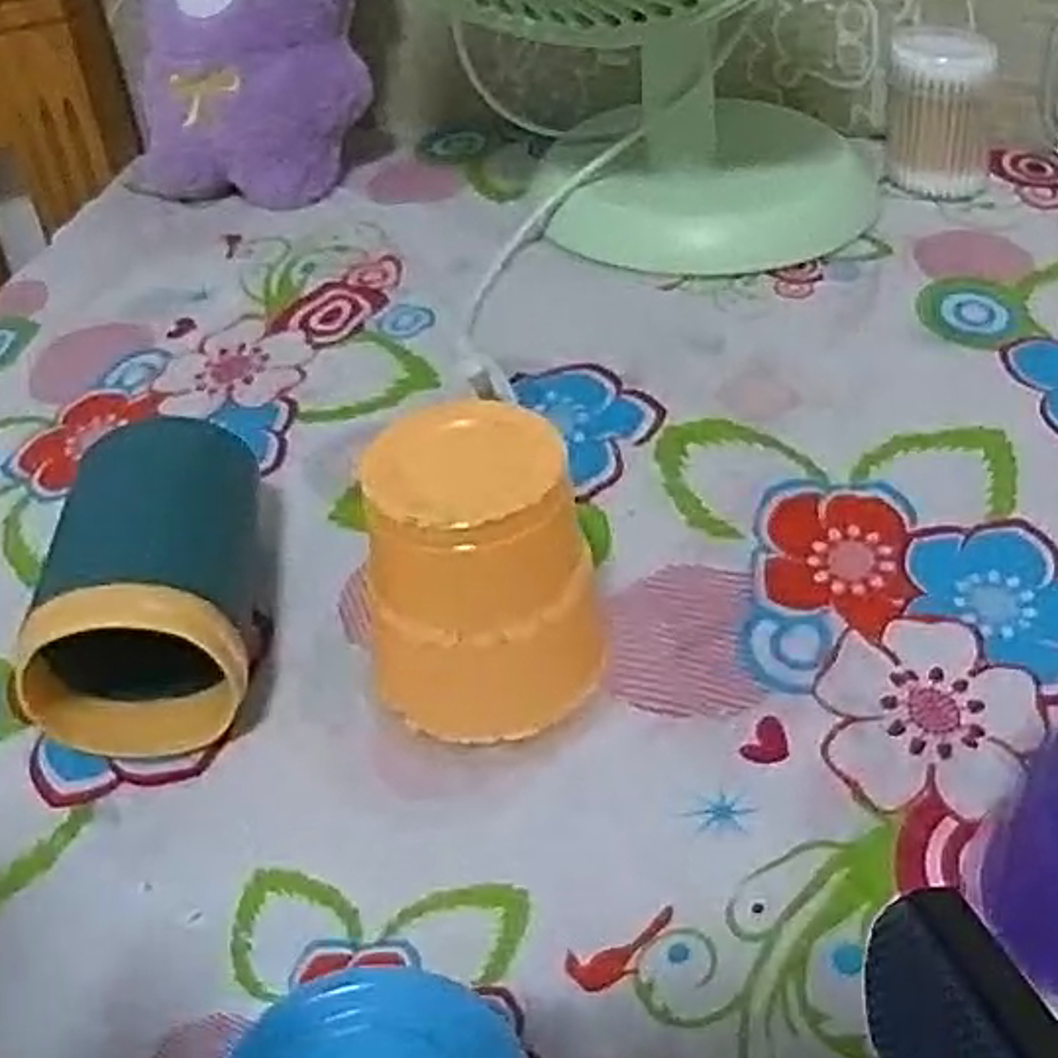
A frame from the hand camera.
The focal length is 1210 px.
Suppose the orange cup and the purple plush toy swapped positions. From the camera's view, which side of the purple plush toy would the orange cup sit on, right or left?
left
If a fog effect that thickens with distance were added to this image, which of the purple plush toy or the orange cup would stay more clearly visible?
the orange cup
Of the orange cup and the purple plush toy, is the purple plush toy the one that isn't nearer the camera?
yes
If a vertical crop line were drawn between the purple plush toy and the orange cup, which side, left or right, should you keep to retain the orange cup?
right
